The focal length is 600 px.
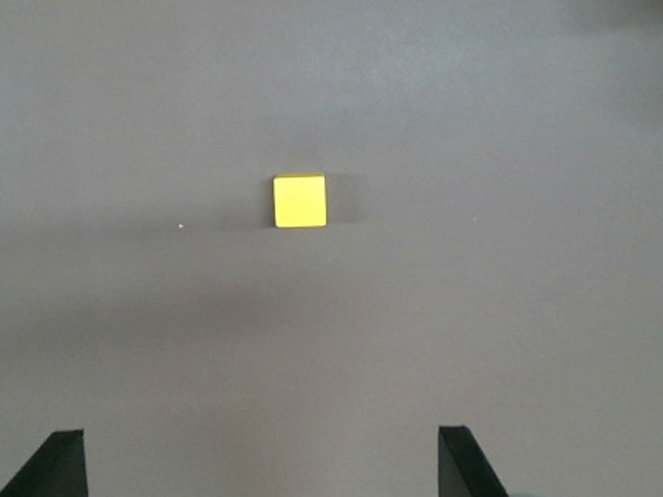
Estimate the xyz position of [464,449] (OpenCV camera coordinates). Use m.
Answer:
(0.029, 0.045, 0.136)

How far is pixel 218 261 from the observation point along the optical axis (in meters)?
0.644

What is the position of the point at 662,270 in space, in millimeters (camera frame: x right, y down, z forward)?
(352, 23, 653)

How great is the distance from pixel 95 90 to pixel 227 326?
288mm

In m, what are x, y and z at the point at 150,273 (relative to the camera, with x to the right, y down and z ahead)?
(-0.198, 0.028, 0.645)

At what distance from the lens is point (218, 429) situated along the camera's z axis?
68.6cm

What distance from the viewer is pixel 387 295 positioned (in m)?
0.655

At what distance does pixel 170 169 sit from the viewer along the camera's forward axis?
2.038 feet

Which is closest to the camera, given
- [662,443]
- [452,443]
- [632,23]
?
[452,443]

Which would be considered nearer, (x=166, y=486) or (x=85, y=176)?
(x=85, y=176)

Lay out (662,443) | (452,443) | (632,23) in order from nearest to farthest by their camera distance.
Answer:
(452,443) < (632,23) < (662,443)

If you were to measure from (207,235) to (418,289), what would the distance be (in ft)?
0.766

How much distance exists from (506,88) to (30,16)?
493mm

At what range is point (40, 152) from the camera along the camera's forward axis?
0.615 meters

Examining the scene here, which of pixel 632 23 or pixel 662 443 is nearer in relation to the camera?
pixel 632 23

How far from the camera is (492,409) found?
0.685 meters

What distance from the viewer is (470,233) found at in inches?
25.26

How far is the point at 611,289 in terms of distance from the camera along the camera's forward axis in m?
0.657

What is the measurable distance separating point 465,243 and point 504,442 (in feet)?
0.775

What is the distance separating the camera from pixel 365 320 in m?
0.660

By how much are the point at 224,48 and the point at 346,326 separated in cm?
32.2

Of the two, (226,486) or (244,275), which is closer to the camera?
(244,275)

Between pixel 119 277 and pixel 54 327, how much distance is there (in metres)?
0.098
